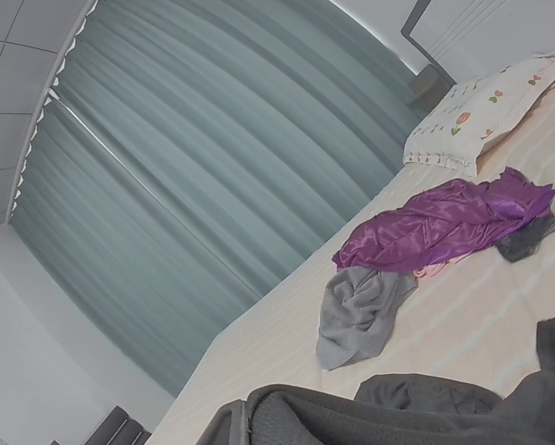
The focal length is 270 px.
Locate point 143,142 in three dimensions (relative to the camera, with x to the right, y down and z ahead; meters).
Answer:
(-0.928, -0.594, 1.778)

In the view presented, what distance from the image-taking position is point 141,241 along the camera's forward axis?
195.5cm

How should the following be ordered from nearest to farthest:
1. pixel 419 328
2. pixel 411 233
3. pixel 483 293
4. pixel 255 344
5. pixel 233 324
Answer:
pixel 483 293 → pixel 419 328 → pixel 411 233 → pixel 255 344 → pixel 233 324

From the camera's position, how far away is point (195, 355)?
2.123 meters

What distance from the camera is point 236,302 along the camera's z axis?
75.78 inches

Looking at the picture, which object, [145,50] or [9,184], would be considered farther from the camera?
[9,184]

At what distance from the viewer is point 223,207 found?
5.881 ft

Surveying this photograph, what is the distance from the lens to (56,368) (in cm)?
187.3

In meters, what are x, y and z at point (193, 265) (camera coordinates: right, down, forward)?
(-0.615, 0.310, 1.921)

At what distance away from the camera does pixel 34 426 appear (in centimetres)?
135.4

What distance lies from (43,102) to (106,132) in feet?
2.822

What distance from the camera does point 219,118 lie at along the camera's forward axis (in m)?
1.669

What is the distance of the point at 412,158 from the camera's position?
45.24 inches

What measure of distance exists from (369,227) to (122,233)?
6.604 ft

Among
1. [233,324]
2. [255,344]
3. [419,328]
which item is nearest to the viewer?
[419,328]

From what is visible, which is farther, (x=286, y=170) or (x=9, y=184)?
(x=9, y=184)

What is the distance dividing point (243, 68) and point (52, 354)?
297.0cm

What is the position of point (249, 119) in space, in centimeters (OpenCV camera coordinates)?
(-15.9, -63.3, 164.1)

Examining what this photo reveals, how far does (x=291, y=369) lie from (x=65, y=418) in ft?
8.522

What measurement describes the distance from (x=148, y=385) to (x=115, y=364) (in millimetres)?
407

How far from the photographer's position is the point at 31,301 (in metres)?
1.920

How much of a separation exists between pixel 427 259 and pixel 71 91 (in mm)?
2627

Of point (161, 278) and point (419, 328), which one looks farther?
point (161, 278)
